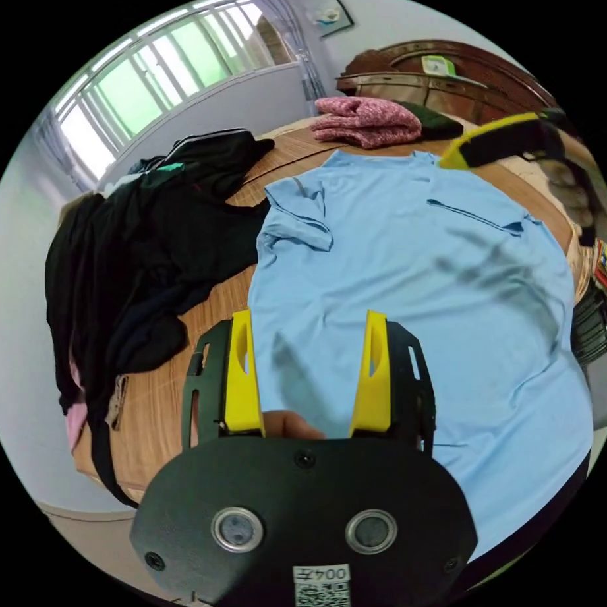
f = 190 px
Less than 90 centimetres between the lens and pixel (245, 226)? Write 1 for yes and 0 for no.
1
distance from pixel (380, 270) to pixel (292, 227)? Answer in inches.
It's about 6.2 inches.
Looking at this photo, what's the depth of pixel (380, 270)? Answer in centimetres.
Roughly 24.2 centimetres from the viewpoint.
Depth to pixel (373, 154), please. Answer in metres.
Pixel (373, 154) sits about 0.452 metres away.
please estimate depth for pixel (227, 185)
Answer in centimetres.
It's about 49.6 centimetres away.
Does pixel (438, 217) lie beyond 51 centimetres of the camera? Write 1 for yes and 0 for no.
0
